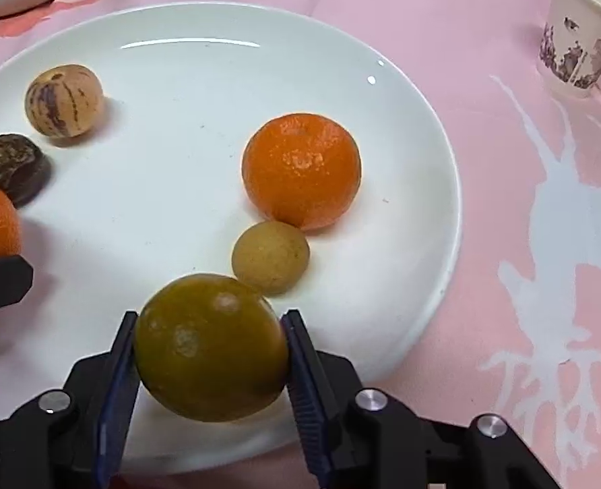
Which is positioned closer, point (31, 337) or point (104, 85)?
point (31, 337)

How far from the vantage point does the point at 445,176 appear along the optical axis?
0.162m

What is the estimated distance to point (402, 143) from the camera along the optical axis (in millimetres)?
187

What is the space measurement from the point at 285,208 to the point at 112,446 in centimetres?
10.1

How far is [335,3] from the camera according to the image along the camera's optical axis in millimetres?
277

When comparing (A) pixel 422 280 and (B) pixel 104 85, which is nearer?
(A) pixel 422 280

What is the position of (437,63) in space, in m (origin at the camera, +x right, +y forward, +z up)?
(0.097, 0.251, 0.118)

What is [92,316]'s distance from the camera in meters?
0.143

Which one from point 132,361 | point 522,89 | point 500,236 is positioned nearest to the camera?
point 132,361

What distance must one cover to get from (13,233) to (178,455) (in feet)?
0.308

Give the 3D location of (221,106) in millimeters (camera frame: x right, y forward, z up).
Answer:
(-40, 208, 73)

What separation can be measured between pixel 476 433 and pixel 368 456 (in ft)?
0.075

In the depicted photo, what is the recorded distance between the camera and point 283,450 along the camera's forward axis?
0.433 feet

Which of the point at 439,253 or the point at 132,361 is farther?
the point at 439,253

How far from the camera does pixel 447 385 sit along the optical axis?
14.9 centimetres

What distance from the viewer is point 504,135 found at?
0.221m

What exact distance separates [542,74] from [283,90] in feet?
0.684

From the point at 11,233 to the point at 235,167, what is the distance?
103 mm

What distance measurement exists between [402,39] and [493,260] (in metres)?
0.170

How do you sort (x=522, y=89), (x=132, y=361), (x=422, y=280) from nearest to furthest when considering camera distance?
1. (x=132, y=361)
2. (x=422, y=280)
3. (x=522, y=89)

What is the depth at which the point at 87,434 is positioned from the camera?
66mm

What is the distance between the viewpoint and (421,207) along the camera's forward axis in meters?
0.165

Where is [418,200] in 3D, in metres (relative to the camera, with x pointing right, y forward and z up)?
(0.050, 0.168, 0.017)
